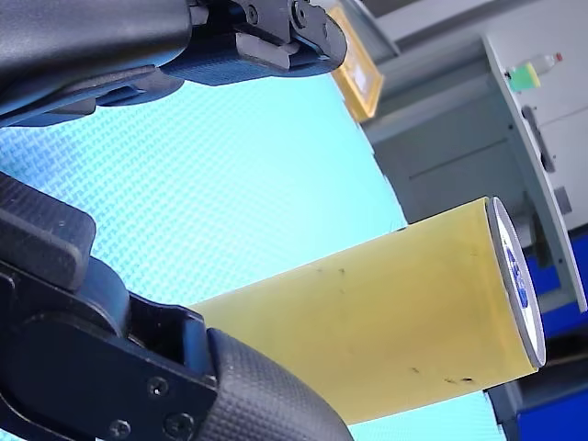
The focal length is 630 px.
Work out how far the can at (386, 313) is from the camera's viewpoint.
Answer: 161 mm
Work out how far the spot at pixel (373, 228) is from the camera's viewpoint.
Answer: 510 mm
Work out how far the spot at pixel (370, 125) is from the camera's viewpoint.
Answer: 1658 mm
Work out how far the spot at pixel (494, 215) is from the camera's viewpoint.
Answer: 155 mm
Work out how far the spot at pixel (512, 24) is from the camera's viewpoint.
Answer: 2046 mm
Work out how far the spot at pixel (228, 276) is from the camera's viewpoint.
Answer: 306 mm
